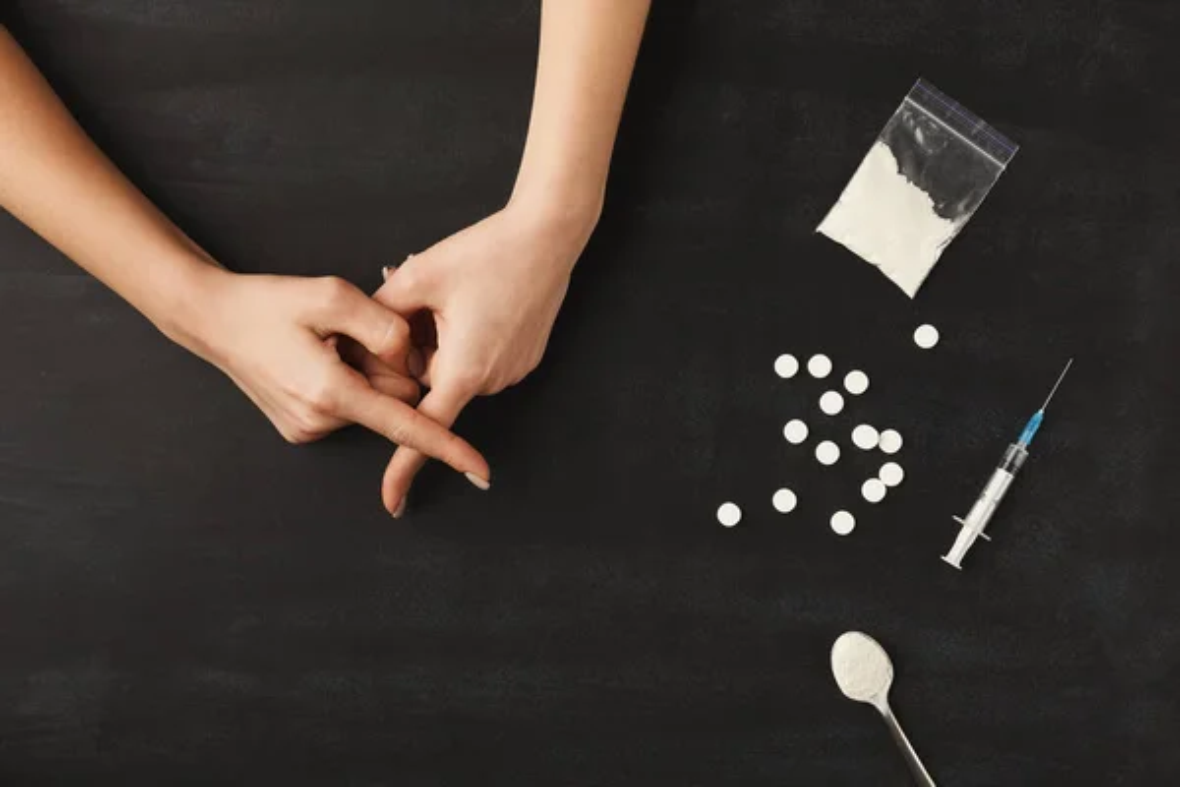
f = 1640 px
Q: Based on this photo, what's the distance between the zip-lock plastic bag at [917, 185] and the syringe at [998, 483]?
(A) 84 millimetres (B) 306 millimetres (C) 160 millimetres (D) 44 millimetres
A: C
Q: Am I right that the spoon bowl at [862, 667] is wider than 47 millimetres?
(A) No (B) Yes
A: A
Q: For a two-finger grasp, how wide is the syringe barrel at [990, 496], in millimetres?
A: 11 millimetres
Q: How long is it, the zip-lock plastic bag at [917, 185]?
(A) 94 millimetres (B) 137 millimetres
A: A
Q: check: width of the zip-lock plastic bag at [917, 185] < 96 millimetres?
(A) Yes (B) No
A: A
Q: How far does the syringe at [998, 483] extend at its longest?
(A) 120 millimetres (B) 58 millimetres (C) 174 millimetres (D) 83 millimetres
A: A
